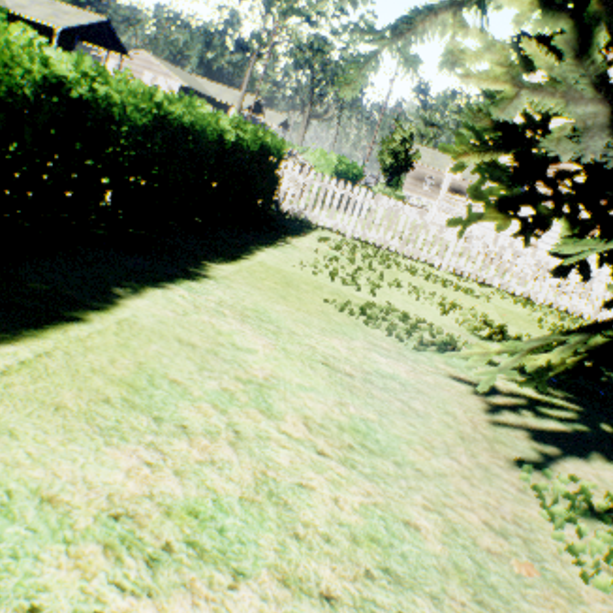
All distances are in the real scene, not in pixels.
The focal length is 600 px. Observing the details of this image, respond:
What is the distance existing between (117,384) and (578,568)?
2900mm

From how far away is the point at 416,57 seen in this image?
182 inches

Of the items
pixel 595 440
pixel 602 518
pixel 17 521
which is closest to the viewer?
pixel 17 521

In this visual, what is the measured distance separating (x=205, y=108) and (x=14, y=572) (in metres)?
8.14

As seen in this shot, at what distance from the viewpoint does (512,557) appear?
3.27m

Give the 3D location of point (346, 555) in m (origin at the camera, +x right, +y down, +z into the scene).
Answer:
(0.21, 1.16, 2.88)

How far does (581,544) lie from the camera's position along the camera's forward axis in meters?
3.52

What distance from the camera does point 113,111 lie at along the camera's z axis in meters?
6.01

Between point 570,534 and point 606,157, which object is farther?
point 606,157

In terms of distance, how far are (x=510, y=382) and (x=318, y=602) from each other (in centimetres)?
475

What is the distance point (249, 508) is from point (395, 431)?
1.69m

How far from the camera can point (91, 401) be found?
355 cm

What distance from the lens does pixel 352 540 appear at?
9.85 feet

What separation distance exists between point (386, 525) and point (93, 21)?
55690 millimetres

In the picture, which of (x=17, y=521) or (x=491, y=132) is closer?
(x=17, y=521)

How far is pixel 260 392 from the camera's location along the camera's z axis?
172 inches

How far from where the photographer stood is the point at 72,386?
365 centimetres

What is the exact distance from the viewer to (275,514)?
3028 millimetres

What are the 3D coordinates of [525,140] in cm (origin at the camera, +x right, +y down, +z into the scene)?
(178, -135, 464)

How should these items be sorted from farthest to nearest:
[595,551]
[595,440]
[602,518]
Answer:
[595,440] > [602,518] > [595,551]

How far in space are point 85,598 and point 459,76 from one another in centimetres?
403

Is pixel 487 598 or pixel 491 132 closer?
pixel 487 598

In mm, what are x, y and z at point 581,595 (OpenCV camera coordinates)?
(1455, 1503, 3115)
